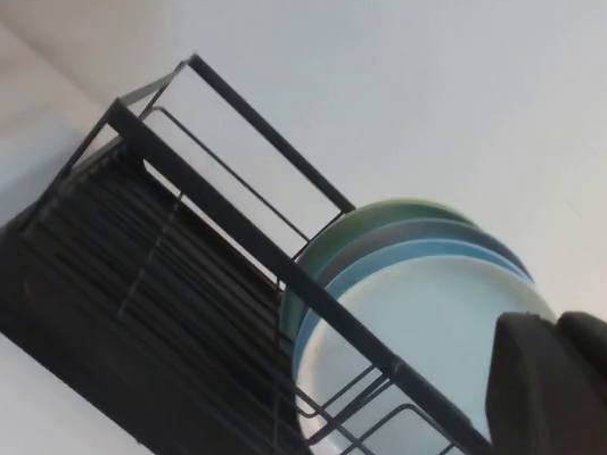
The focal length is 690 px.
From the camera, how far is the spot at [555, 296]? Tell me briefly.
It's roughly 0.752 m from the lens.
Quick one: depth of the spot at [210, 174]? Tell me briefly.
It's roughly 0.723 m from the lens.
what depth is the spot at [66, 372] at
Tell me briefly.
The depth is 0.369 m.
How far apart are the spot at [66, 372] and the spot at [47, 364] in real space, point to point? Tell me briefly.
Roughly 0.011 m.
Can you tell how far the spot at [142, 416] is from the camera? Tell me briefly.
0.370 m, roughly.
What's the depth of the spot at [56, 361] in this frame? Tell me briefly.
Approximately 0.368 m.
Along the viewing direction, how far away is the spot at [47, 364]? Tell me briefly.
About 0.368 m.
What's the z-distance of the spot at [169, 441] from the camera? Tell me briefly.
The depth is 0.370 m.
